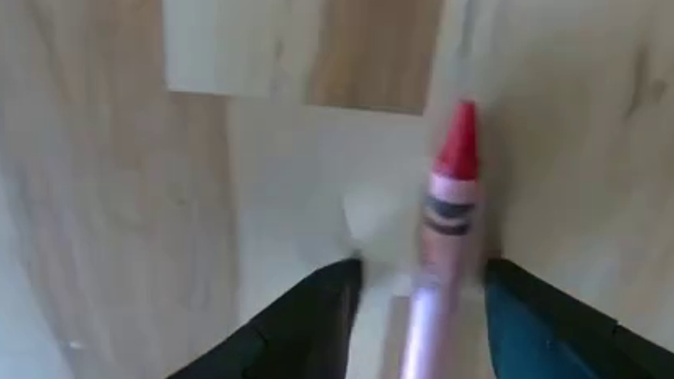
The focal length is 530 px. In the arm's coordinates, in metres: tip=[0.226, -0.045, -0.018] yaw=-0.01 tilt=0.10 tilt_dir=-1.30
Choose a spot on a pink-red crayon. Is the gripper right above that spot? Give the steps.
Pink-red crayon: pixel (430, 288)
Going straight down, the gripper lands at: (422, 286)
Error right in the picture ≈ 0.000 m
Error up in the picture ≈ 0.004 m
Picture right, in the arm's axes = (cos(yaw), sin(yaw)) = (cos(-0.01), sin(-0.01)) = (1.000, -0.010)
Picture up, in the arm's axes = (-sin(yaw), cos(yaw)) = (0.010, 1.000)
Move = error right * picture right + error up * picture up = 0.000 * (1.000, -0.010) + 0.004 * (0.010, 1.000) = (0.000, 0.004) m
New position = tip + move = (0.226, -0.045) + (0.000, 0.004) = (0.226, -0.041) m
Distance to move = sqrt(0.000^2 + 0.004^2) = 0.004 m
Lined up (within 0.02 m)? 0.004 < 0.02, so yes
